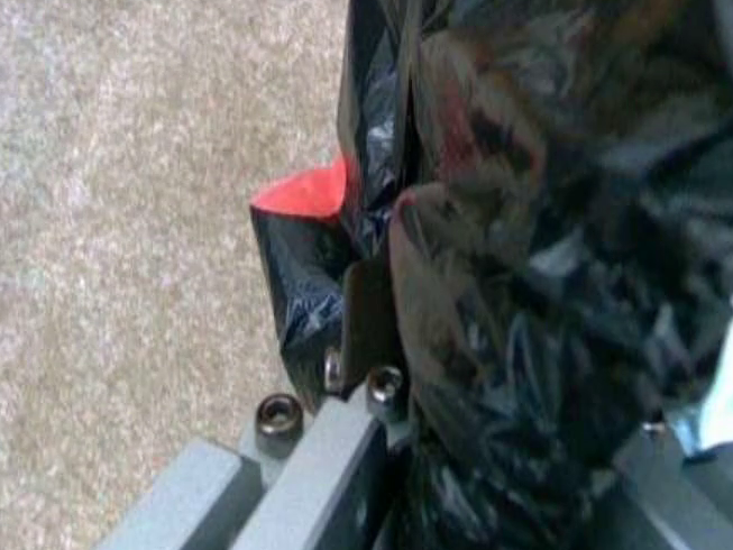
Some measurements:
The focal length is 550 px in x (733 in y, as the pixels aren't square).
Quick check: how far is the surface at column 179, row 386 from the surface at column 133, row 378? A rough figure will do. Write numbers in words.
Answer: Twenty-six millimetres.
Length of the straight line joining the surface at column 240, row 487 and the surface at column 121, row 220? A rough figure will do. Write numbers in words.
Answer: Two hundred ninety-seven millimetres.
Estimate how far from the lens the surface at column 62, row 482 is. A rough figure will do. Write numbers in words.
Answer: Three hundred four millimetres.
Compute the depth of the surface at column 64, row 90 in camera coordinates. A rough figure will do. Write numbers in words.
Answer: Three hundred fifty-two millimetres.
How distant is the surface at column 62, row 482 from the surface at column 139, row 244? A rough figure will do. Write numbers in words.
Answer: One hundred ten millimetres.
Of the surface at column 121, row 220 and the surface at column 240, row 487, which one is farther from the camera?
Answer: The surface at column 121, row 220.
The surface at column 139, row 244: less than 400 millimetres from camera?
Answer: Yes.
